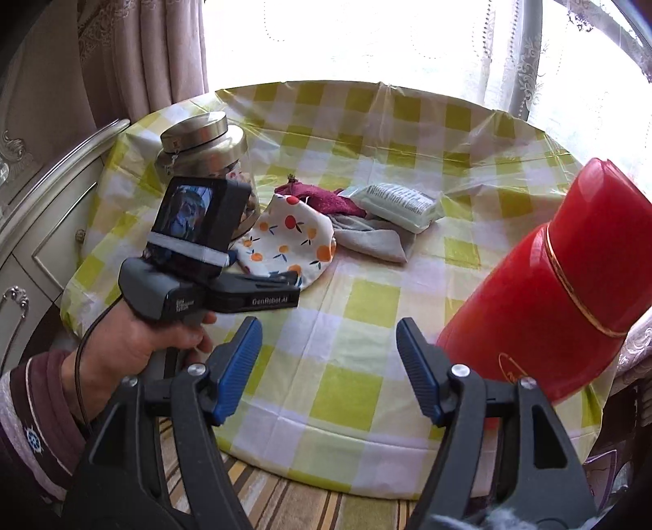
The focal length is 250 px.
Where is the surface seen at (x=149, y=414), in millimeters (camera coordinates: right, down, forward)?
(-62, 56, 56)

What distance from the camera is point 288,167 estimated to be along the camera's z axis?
18.79 inches

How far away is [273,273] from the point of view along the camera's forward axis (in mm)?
296

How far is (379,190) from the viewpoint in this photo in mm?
342

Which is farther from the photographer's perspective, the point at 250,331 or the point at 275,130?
the point at 275,130

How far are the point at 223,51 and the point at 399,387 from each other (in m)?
0.784

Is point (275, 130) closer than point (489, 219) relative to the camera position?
No

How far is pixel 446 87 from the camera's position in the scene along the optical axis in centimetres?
42.0

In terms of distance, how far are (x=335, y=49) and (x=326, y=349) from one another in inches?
23.36

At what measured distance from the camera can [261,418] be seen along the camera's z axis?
0.189m

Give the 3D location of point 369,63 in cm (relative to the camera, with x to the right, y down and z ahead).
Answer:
(9.0, -43.1, 44.8)

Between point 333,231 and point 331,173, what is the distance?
0.197m

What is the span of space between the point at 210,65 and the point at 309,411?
2.487 feet

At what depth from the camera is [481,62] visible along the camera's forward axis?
0.342m

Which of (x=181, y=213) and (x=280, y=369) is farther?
(x=280, y=369)

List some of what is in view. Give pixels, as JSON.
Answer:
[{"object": "red thermos", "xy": [550, 285]}]

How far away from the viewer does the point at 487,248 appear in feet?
1.077

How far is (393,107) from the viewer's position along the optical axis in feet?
1.466
